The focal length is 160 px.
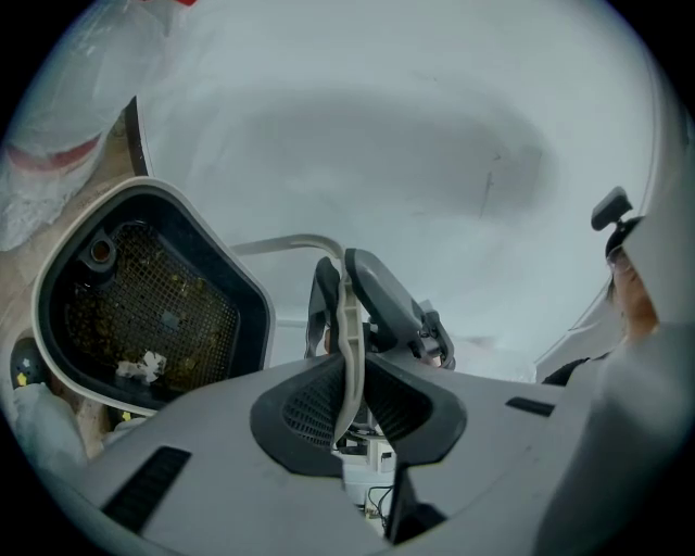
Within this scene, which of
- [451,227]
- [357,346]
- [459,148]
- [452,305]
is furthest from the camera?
[452,305]

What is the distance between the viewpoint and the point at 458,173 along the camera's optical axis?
25.2 centimetres

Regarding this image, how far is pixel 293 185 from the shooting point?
0.950ft

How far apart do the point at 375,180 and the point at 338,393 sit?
1.064 feet

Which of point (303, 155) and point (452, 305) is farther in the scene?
point (452, 305)

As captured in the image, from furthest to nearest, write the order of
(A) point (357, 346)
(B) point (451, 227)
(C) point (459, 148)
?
(B) point (451, 227), (C) point (459, 148), (A) point (357, 346)

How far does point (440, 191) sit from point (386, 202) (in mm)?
113

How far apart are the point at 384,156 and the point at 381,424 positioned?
36.0cm

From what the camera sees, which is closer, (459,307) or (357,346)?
(357,346)

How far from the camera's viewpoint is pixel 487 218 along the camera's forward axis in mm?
291

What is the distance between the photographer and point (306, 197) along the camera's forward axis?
11.97 inches

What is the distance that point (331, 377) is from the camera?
0.286 feet

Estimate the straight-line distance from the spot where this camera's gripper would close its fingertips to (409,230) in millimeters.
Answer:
296

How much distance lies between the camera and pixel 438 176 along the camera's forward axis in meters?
0.263

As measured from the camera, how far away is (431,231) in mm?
325

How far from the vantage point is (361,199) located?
30.3 centimetres

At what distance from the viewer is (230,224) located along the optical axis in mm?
337

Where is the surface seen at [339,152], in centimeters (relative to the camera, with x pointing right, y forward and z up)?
(-1.4, 25.4, 22.6)

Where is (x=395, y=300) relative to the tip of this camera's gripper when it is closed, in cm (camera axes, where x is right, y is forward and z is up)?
(2.6, 0.1, 3.7)

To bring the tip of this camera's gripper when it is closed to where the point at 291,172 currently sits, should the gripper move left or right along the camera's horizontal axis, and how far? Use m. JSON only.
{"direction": "left", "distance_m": 0.115}

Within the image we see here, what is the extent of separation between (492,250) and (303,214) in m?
0.461

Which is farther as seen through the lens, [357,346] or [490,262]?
[490,262]

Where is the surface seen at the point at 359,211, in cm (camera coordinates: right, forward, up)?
(2.6, 31.7, 13.5)

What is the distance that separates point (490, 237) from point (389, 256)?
0.255 metres

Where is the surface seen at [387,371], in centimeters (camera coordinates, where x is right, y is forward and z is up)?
(2.2, 8.1, -5.2)

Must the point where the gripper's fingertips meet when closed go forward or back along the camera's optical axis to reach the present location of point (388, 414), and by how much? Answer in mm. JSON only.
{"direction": "back", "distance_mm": 32}

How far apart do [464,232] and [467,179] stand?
116 millimetres
